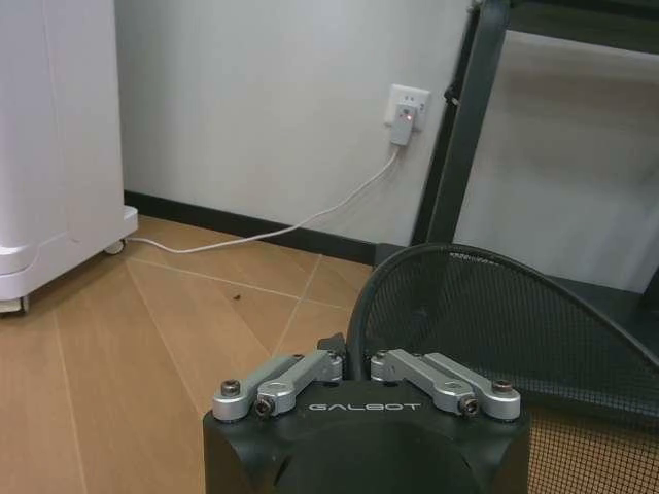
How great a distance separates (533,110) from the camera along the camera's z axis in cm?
84.9

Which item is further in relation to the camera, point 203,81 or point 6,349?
point 203,81

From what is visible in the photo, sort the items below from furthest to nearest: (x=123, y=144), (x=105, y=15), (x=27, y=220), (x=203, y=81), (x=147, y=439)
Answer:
1. (x=123, y=144)
2. (x=203, y=81)
3. (x=105, y=15)
4. (x=27, y=220)
5. (x=147, y=439)

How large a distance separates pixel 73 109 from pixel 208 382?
0.478 meters

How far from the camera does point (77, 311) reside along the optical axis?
69.1 centimetres

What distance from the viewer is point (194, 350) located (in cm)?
65.6

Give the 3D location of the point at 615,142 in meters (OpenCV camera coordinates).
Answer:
(0.600, -0.231, 0.846)

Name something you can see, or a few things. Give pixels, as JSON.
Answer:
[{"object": "white cable", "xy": [281, 232]}]

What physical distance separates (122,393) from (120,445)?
0.281ft

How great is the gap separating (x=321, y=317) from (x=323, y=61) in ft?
1.816

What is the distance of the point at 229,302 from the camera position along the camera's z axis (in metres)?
0.797

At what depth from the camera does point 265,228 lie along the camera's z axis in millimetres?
1052

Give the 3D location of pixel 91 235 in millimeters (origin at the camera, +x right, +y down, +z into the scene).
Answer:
(-444, -30, 738)

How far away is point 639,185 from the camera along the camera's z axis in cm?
87.0

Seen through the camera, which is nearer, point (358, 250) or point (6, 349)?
point (6, 349)

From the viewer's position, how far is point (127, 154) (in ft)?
3.439

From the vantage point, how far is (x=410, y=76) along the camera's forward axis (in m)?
0.863

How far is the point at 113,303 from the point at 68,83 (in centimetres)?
37.1
